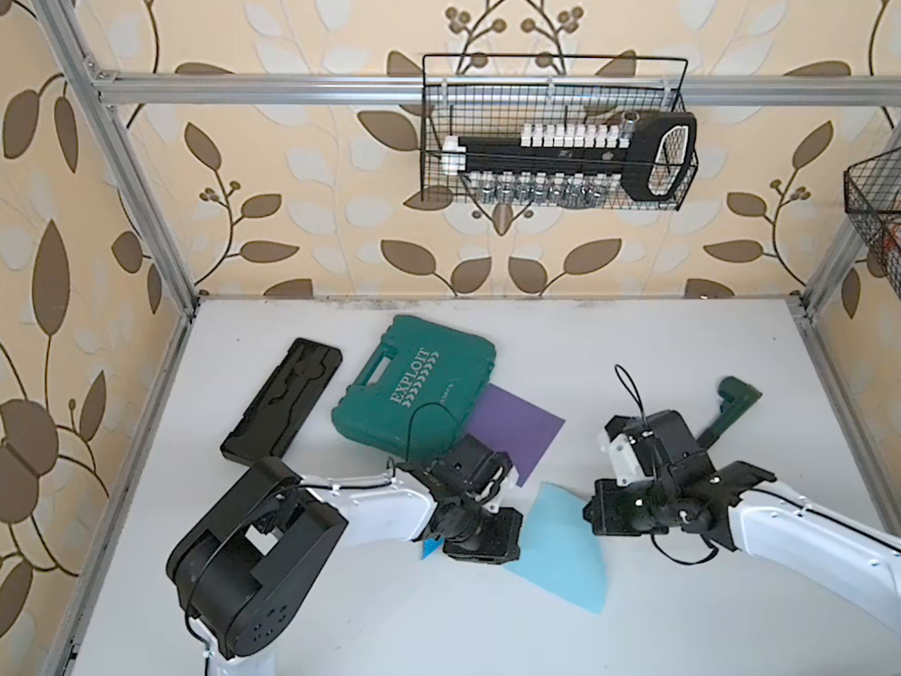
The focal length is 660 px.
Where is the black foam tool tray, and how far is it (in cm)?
(270, 425), 103.7 cm
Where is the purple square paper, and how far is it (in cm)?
(505, 422), 109.5 cm
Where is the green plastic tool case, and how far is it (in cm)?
(417, 393), 102.9 cm
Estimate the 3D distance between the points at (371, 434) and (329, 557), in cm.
48.0
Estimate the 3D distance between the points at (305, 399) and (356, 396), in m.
0.10
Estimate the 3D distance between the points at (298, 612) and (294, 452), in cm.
52.3
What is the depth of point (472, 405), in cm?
104.5
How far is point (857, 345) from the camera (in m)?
1.19
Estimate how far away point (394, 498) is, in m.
0.64
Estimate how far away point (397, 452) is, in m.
0.99
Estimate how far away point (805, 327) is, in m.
1.22
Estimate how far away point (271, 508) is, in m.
0.55
